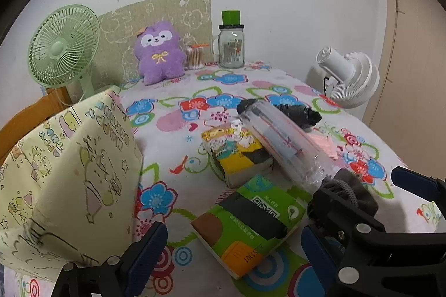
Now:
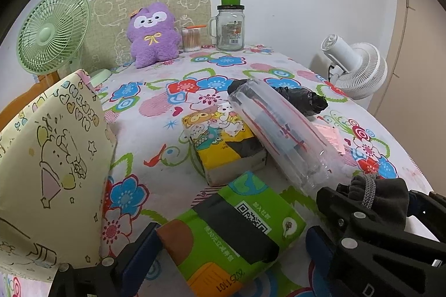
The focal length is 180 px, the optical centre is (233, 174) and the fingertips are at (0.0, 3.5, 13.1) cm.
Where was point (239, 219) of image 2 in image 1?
[255, 209]
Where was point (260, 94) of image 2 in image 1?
[266, 113]
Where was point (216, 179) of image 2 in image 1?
[234, 182]
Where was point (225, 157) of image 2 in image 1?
[241, 164]
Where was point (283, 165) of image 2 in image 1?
[287, 168]
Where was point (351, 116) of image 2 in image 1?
[343, 125]
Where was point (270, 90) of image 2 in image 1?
[274, 109]
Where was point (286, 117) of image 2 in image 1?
[287, 131]
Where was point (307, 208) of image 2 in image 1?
[306, 202]
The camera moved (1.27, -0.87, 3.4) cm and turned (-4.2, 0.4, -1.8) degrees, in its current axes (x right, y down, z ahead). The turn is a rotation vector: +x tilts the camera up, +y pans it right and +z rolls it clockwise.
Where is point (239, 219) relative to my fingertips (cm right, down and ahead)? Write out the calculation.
Same point in image 1: (255, 209)
Lens distortion: small
With the camera's turn undone = (255, 209) rotated by (4.2, -0.4, 1.8) degrees = (253, 196)
Parallax in y = 196 - 219 = -23 px
Pixels from centre = 196 - 174 = 22 px
Depth = (focal length · move down - pixels from centre · move ahead) / parallax = (180 · (-0.87) - 22 · 3.4) / (-23) = (-156.6 - 74.8) / (-23) = -231.4 / (-23) = 10.1 cm
Right of the camera = (x - centre x) · depth / focal length = (239 - 233) · 10.1 / 180 = 0.3 cm
Down from the camera = (y - centre y) · depth / focal length = (219 - 174) · 10.1 / 180 = 2.5 cm
From the fingertips = (right, down, depth) - fingertips = (0.3, 2.5, 10.1) - (0.0, 3.5, 13.1) = (0.3, -1.0, -3.0) cm
If I closed now, would that point be between the fingertips? maybe
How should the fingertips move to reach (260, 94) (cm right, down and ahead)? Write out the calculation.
Same point in image 1: (266, 113)
Lens distortion: small
With the camera's turn undone = (266, 113) rotated by (4.2, -0.4, 1.8) degrees = (268, 99)
Parallax in x = 268 - 260 = 8 px, too small to triangulate
Depth ≈ 13.2 cm
Right of the camera ≈ 2.2 cm
Down from the camera ≈ -6.4 cm
From the fingertips = (right, down, depth) - fingertips = (2.2, -6.4, 13.2) - (0.0, 3.5, 13.1) = (2.2, -9.9, 0.1) cm
If I closed now, would that point be between the fingertips? no
